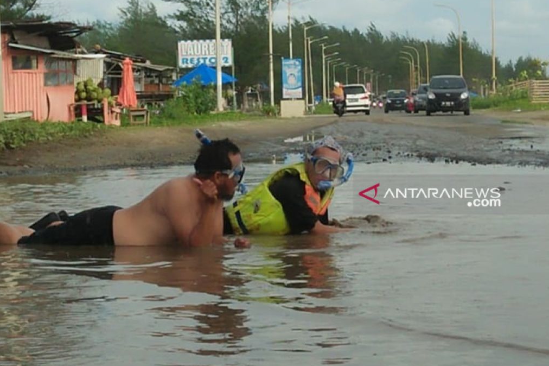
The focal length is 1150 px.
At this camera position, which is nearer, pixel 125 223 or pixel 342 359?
pixel 342 359

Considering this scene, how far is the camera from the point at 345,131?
1077 inches

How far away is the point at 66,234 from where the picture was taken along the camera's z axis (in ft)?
29.4

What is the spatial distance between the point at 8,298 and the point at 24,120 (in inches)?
729

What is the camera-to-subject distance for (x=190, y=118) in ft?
122

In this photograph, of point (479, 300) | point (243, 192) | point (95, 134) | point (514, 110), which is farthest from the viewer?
point (514, 110)

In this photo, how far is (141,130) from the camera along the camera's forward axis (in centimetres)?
2614

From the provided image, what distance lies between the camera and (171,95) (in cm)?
5369

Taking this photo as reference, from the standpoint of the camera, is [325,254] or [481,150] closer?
[325,254]

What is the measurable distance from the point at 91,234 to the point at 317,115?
48.1 metres

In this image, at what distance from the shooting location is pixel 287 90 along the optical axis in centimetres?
6602

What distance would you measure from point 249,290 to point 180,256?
1.56m

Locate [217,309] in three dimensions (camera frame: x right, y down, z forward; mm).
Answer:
(-305, 678, 6192)

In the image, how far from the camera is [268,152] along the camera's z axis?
872 inches

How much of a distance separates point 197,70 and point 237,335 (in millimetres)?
51339

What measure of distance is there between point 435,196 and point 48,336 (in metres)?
8.07

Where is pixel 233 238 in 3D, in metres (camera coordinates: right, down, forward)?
(-0.33, 0.44, 9.29)

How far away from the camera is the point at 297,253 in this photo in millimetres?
8601

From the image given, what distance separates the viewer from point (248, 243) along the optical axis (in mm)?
8830

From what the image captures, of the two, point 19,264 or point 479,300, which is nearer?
point 479,300

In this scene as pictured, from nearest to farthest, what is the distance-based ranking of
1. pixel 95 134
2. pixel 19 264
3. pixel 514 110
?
pixel 19 264, pixel 95 134, pixel 514 110

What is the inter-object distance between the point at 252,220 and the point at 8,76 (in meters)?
22.4

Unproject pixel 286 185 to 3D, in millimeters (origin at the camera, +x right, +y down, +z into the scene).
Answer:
(91, 23, 8972)
